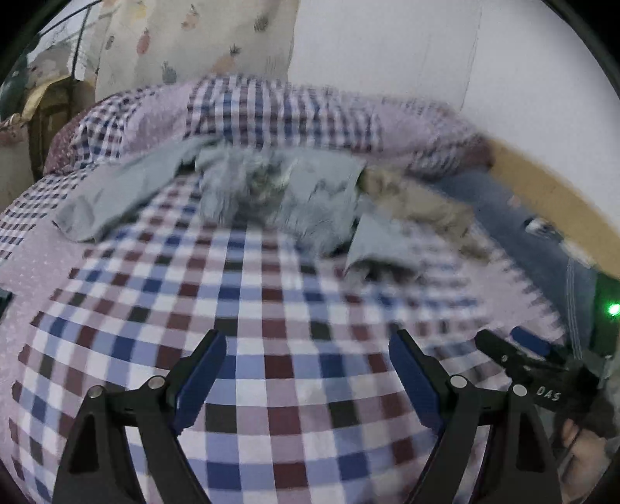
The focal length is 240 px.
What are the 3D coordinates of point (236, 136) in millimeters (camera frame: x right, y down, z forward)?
(-199, -387, 604)

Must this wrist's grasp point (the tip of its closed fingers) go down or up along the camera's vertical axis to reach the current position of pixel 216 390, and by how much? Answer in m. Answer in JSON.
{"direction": "down", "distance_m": 0.063}

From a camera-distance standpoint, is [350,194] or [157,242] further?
[350,194]

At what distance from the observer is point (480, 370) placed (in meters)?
0.225

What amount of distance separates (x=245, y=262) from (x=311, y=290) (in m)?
0.090

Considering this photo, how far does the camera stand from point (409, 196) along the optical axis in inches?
19.62

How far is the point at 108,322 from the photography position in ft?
0.577

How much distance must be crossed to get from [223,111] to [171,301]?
0.587 meters

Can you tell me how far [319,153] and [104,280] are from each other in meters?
0.495

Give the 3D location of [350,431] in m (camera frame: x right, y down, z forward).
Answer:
(0.036, 0.129, 0.155)

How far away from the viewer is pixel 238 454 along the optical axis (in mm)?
127

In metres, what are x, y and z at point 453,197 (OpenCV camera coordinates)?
(0.608, -0.289, 0.805)

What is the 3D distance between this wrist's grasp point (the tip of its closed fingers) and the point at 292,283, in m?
0.151

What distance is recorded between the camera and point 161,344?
0.183 m

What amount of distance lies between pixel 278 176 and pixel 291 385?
39.4cm

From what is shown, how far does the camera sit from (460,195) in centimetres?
78.8

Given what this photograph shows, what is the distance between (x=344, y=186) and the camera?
1.248ft

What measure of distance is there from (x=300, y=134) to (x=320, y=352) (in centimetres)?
65.9

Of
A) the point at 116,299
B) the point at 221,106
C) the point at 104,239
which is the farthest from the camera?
the point at 221,106

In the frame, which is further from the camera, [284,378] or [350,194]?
[350,194]

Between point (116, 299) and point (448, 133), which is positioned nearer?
point (116, 299)

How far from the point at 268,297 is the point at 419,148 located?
2.617ft

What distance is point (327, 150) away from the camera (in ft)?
1.759

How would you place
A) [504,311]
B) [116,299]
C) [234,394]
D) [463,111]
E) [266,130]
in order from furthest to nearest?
1. [463,111]
2. [266,130]
3. [504,311]
4. [116,299]
5. [234,394]

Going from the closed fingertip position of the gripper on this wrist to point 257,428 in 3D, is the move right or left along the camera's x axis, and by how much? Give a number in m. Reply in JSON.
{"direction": "left", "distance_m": 0.035}

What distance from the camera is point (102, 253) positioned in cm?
24.8

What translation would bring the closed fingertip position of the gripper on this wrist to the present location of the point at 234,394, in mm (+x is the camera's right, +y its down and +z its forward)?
(-56, 65, 35)
